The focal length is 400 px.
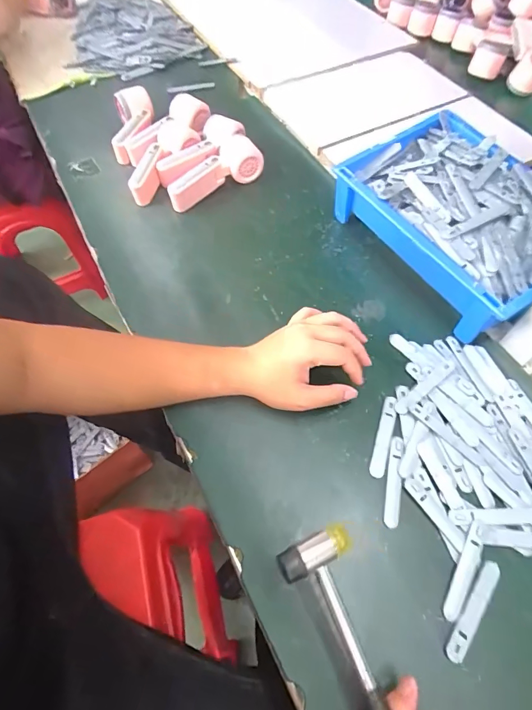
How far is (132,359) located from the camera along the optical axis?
16.83 inches

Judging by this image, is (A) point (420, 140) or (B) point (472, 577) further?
(A) point (420, 140)

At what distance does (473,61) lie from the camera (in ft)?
2.657

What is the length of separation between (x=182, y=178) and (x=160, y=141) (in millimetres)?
104

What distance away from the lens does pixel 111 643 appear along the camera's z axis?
0.440 metres

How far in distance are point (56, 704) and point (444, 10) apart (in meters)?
1.362

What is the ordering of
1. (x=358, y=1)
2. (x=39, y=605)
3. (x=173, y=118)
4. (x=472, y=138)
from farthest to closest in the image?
(x=358, y=1) → (x=173, y=118) → (x=472, y=138) → (x=39, y=605)

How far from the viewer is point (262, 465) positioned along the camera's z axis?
432 millimetres

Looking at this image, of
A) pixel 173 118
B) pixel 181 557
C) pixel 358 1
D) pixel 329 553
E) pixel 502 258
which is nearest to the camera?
pixel 329 553

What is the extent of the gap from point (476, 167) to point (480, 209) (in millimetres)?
89

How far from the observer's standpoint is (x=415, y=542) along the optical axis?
1.307ft

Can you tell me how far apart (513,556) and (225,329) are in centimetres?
41.7

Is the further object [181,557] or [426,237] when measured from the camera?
[181,557]

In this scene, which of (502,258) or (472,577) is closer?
(472,577)

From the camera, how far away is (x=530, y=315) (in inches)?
18.14

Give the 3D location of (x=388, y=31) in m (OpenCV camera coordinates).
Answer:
(0.320, -0.844, 1.040)

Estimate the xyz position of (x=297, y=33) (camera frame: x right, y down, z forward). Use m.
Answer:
(0.086, -0.873, 1.083)

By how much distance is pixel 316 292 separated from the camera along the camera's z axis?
0.560 metres

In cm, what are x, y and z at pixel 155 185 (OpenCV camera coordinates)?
(-18.2, -28.0, 66.0)

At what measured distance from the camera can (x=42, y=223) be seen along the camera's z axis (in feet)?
3.723

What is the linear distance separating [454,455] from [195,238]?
0.467m

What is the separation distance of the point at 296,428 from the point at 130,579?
367 mm

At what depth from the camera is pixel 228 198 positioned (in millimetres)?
675
